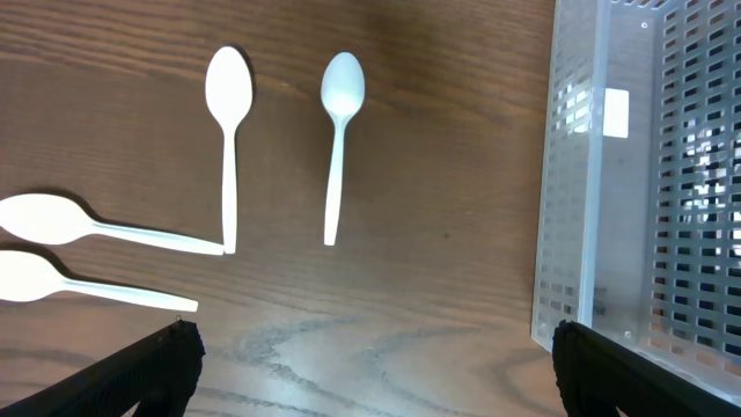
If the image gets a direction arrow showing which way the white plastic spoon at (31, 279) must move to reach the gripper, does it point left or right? right
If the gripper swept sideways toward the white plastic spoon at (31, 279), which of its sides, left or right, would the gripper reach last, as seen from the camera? left
